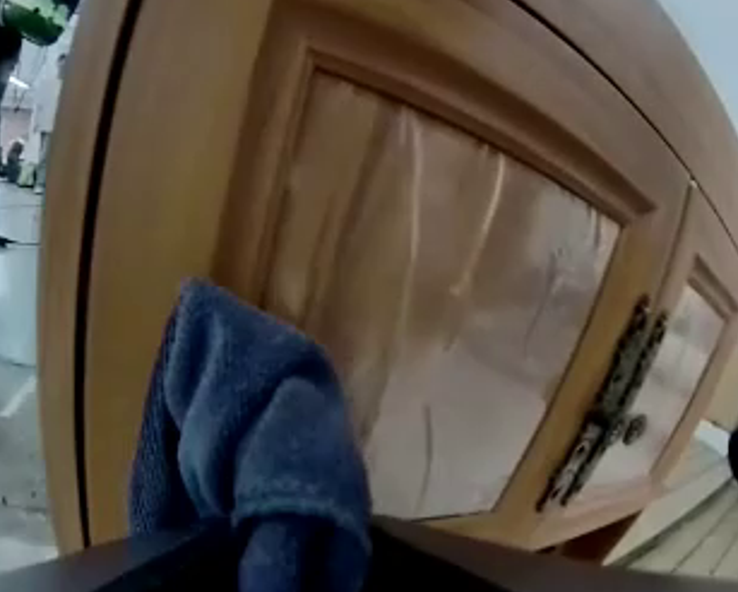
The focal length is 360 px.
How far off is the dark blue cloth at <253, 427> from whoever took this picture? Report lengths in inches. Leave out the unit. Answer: 3.0
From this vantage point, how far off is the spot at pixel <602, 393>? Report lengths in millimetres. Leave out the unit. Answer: 198
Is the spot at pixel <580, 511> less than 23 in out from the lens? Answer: yes
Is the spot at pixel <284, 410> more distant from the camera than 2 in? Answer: yes
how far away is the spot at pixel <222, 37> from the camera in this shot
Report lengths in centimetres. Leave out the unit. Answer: 8.0
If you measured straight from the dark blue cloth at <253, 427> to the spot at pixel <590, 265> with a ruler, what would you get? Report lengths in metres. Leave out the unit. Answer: 0.174
